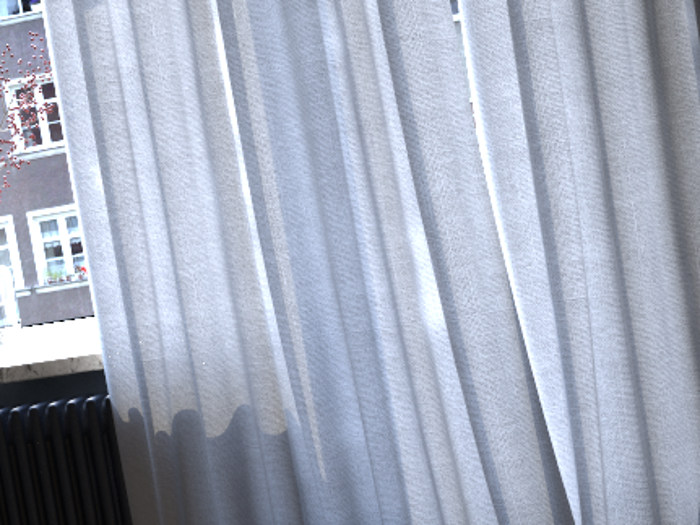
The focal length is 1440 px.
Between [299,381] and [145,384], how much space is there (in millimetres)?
344

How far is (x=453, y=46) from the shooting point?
2990 millimetres

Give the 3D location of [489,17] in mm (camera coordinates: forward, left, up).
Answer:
(2972, -279, 492)

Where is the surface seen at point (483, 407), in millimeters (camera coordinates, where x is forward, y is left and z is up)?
(2948, -270, -295)

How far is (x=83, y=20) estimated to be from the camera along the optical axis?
3.07 meters

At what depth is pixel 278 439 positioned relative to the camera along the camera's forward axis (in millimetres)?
3045

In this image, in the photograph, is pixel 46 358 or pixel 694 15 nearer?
pixel 694 15

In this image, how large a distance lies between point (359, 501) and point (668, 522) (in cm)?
63

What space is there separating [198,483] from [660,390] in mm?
1000

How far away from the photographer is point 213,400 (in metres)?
3.07

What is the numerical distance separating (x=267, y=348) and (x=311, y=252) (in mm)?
223

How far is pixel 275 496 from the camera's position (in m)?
3.06

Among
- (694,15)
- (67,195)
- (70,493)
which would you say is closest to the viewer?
(694,15)

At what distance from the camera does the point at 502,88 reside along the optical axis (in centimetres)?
298

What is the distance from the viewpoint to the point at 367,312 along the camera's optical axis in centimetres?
300

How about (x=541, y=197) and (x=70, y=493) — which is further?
(x=70, y=493)

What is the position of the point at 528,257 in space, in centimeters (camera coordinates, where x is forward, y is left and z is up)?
(299, -36, 1)

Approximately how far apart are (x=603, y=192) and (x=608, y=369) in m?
0.36

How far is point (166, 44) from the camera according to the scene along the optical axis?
3.06m

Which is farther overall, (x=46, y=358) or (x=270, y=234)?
(x=46, y=358)

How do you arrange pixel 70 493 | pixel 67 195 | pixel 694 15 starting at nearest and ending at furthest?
pixel 694 15 < pixel 70 493 < pixel 67 195

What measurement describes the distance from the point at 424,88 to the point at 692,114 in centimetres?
52

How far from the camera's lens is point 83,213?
3.13m
